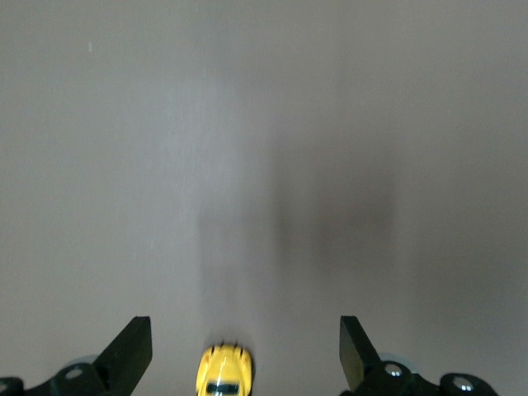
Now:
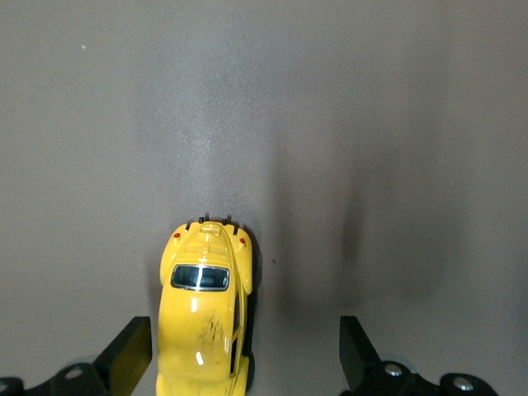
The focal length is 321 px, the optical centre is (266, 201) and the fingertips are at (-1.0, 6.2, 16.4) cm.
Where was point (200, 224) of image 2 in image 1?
[220, 349]
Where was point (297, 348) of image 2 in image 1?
out of view
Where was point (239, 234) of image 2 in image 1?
[243, 355]
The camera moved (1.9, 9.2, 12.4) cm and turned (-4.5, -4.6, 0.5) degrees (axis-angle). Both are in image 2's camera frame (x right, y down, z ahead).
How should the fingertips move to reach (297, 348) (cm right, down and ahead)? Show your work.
In image 1: out of view, so can't triangulate
Depth by eye ~ 16.8 cm
Right of the camera = (x - centre x) * depth / focal length = (297 - 266) * 16.8 / 321 = 1.6 cm
Down from the camera = (y - centre y) * depth / focal length = (348 - 201) * 16.8 / 321 = 7.7 cm
Offset = (right, down, depth) - fingertips = (1.6, 7.7, 16.8) - (-1.0, 6.2, 16.4) = (2.6, 1.5, 0.4) cm
Between the fingers? maybe
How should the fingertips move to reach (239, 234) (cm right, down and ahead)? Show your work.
In image 1: (243, 355)
Lens distortion: small
Without the rotation = (243, 355) rotated by (4.5, 4.6, -0.5) degrees = (270, 325)
Shift in y = 325 - 234 = 91 px
Pixels from centre = 325 - 201 = 124 px
Depth = (focal length * move down - pixels from centre * move ahead) / shift = (321 * 9.2 - 124 * 12.4) / 91 = (2953.2 - 1537.6) / 91 = 1415.6 / 91 = 15.6 cm
Right of the camera = (x - centre x) * depth / focal length = (239 - 266) * 15.6 / 321 = -1.3 cm
Down from the camera = (y - centre y) * depth / focal length = (234 - 201) * 15.6 / 321 = 1.6 cm
Offset = (right, down, depth) - fingertips = (-1.3, 1.6, 15.6) - (-1.0, 6.2, 16.4) = (-0.3, -4.6, -0.8) cm
Between the fingers? no
